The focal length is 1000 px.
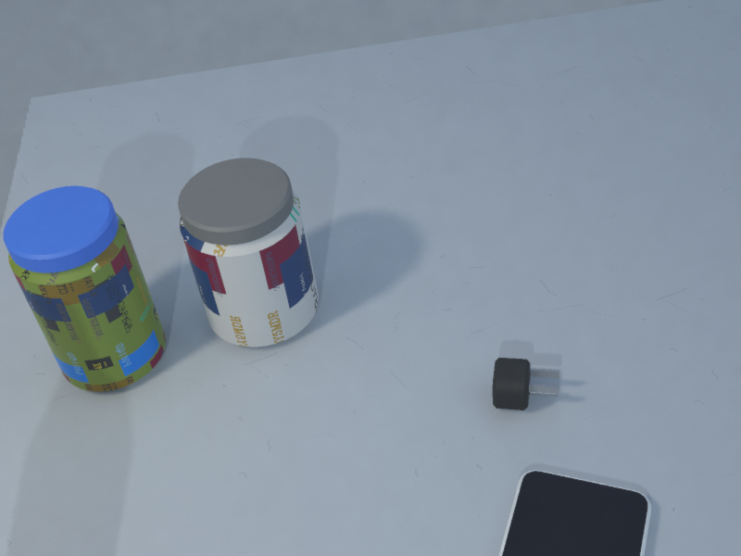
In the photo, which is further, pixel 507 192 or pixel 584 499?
pixel 507 192

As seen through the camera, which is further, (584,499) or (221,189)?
(221,189)

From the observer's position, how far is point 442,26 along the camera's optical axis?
2.735 m

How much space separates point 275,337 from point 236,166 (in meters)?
0.121

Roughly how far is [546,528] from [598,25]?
0.558m

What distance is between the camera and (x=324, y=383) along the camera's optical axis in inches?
26.65

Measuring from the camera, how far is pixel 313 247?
0.775 meters

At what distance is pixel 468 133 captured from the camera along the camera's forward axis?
859 millimetres

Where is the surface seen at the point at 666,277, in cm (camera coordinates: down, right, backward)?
(0.0, 21.0, -71.4)

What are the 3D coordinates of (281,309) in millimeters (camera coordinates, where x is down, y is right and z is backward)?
(21, -61, -681)

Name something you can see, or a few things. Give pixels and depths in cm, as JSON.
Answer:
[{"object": "charger", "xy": [518, 384], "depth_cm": 62.6}]

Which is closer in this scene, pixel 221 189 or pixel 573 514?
pixel 573 514

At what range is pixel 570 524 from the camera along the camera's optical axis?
0.572 m

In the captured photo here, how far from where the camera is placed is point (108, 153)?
893mm

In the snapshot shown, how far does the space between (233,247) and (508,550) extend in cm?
25.0

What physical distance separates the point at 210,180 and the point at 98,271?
0.098 metres

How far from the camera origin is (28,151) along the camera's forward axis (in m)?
0.908

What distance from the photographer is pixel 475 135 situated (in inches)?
33.69
